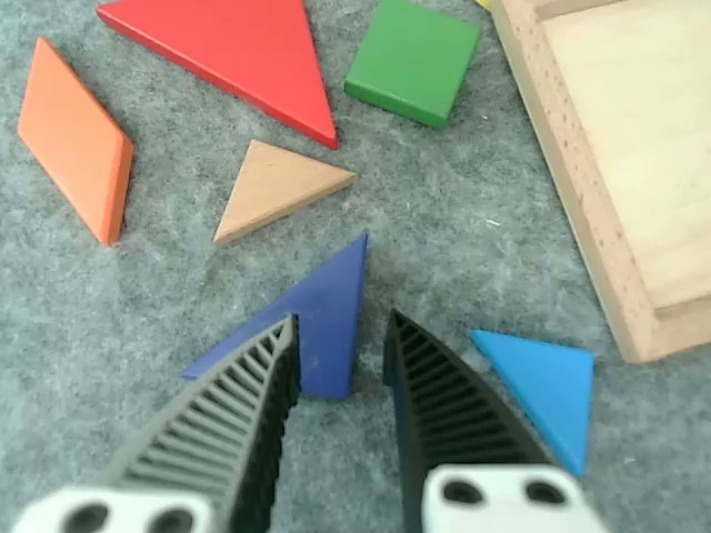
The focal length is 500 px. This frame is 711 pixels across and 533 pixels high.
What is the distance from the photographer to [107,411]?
0.14 metres

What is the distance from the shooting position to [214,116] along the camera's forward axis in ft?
0.54

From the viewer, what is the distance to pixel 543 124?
0.500ft

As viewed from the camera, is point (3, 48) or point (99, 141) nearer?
point (99, 141)

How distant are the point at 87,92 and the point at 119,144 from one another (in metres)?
0.02

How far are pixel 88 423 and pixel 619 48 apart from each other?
20.3cm

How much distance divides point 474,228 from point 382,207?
0.03 m

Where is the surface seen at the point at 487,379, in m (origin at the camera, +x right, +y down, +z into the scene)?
(0.039, 0.033, 0.147)

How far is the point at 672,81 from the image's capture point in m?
0.17

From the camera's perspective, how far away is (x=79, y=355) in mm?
148

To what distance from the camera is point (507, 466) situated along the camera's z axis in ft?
0.27

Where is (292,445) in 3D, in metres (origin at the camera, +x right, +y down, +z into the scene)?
(-0.017, 0.050, 0.142)

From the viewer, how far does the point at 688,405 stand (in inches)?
5.74

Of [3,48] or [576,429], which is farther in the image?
[3,48]

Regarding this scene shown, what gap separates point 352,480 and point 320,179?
8.7 centimetres

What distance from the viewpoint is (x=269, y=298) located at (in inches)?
5.98

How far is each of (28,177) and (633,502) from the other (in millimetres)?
206

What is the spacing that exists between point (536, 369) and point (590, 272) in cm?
3.5

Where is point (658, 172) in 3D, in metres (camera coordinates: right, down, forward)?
(0.095, -0.030, 0.157)

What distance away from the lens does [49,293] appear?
0.498ft

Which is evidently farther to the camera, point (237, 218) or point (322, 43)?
point (322, 43)
